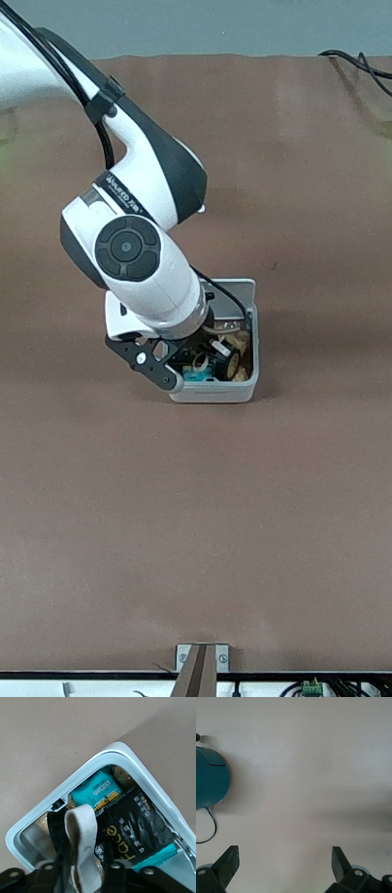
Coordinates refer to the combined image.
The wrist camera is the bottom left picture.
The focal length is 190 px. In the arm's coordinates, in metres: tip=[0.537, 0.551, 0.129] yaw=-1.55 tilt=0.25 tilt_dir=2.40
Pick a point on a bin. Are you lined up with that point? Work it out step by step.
Bin: at (113, 752)
Going straight down, the gripper lands at: (86, 850)
Error right in the picture ≈ 0.021 m
Error up in the picture ≈ 0.084 m
Picture right, in the arm's axes = (cos(yaw), sin(yaw)) = (cos(-1.55), sin(-1.55)) = (0.021, -1.000)
Picture up, in the arm's axes = (-sin(yaw), cos(yaw)) = (1.000, 0.021)
Move = error right × picture right + error up × picture up = 0.021 × (0.021, -1.000) + 0.084 × (1.000, 0.021) = (0.084, -0.019) m
New position = tip + move = (0.537, 0.551) + (0.084, -0.019) = (0.621, 0.532) m
Distance to move = √(0.084² + (-0.019)²) = 0.086 m
Lined up (within 0.02 m)? 0.086 ≥ 0.02, so no
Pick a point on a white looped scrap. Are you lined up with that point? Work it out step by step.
White looped scrap: at (84, 842)
Going straight down, the gripper lands at: (86, 850)
Error right in the picture ≈ 0.000 m
Error up in the picture ≈ 0.016 m
Picture right, in the arm's axes = (cos(yaw), sin(yaw)) = (cos(-1.55), sin(-1.55)) = (0.021, -1.000)
Picture up, in the arm's axes = (-sin(yaw), cos(yaw)) = (1.000, 0.021)
Move = error right × picture right + error up × picture up = 0.000 × (0.021, -1.000) + 0.016 × (1.000, 0.021) = (0.016, 0.000) m
New position = tip + move = (0.537, 0.551) + (0.016, 0.000) = (0.553, 0.551) m
Distance to move = √(0.016² + 0.000²) = 0.016 m
Lined up (within 0.02 m)? 0.016 < 0.02, so yes
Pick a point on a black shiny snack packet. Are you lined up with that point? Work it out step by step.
Black shiny snack packet: at (137, 832)
Going straight down, the gripper lands at: (86, 850)
Error right in the picture ≈ 0.042 m
Error up in the picture ≈ 0.014 m
Picture right, in the arm's axes = (cos(yaw), sin(yaw)) = (cos(-1.55), sin(-1.55)) = (0.021, -1.000)
Picture up, in the arm's axes = (-sin(yaw), cos(yaw)) = (1.000, 0.021)
Move = error right × picture right + error up × picture up = 0.042 × (0.021, -1.000) + 0.014 × (1.000, 0.021) = (0.015, -0.042) m
New position = tip + move = (0.537, 0.551) + (0.015, -0.042) = (0.552, 0.509) m
Distance to move = √(0.015² + (-0.042)²) = 0.045 m
Lined up (within 0.02 m)? 0.045 ≥ 0.02, so no
